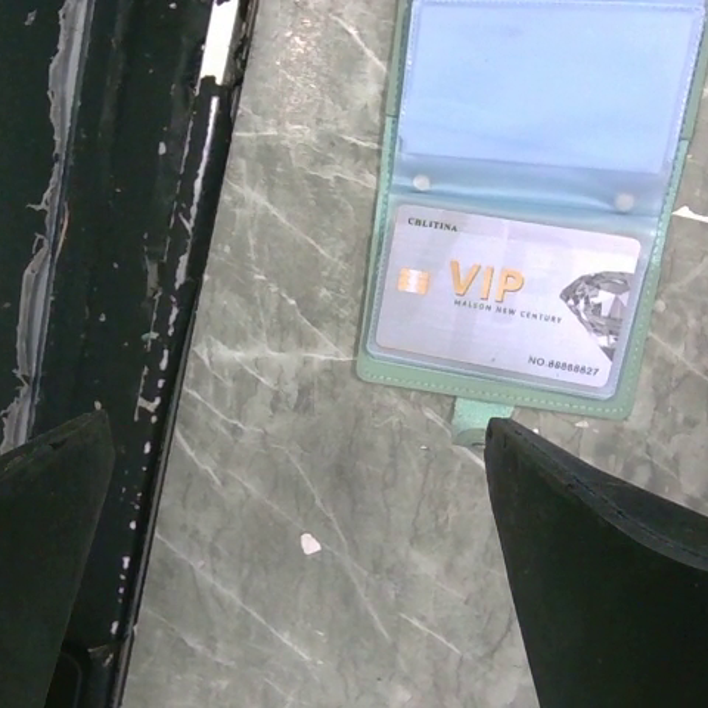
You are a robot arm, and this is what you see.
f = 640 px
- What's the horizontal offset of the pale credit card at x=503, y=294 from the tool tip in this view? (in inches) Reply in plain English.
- Maybe 2.9 inches right.
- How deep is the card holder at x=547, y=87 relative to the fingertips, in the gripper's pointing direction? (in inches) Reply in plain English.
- 5.0 inches from the fingertips.
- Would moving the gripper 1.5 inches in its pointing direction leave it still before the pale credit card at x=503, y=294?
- yep
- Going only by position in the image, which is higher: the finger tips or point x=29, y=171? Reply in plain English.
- In the image, point x=29, y=171 appears higher than the finger tips.
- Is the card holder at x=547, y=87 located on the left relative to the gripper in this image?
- nope
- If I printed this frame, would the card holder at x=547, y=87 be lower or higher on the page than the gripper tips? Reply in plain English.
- In the frame, the card holder at x=547, y=87 appears higher than the gripper tips.
